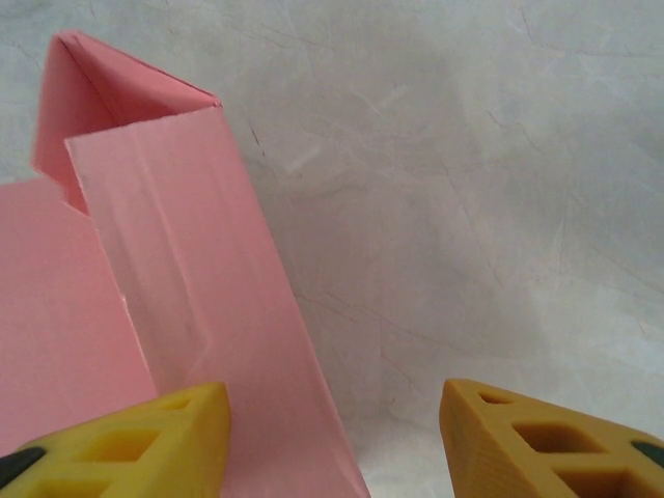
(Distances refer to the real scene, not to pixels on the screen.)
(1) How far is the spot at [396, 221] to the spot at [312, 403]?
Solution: 0.116 m
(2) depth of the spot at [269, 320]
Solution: 0.103 m
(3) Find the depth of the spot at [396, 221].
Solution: 0.197 m
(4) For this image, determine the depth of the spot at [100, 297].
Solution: 0.195 m
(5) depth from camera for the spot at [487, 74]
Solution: 0.190 m
